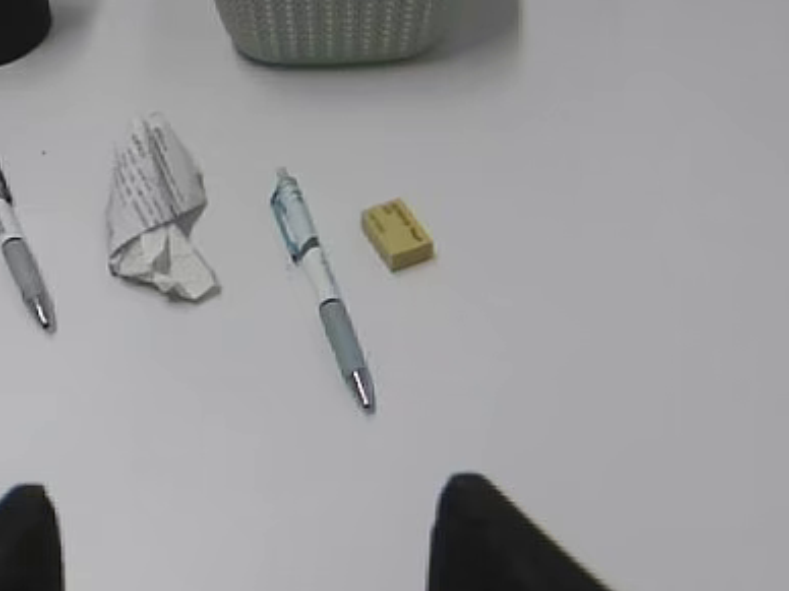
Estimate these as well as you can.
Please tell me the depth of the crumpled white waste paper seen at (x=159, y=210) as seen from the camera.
approx. 444 millimeters

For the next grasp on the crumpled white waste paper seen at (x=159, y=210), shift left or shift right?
left

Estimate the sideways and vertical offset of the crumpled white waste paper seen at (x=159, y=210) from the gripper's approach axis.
left: 33 millimeters / down: 55 millimeters

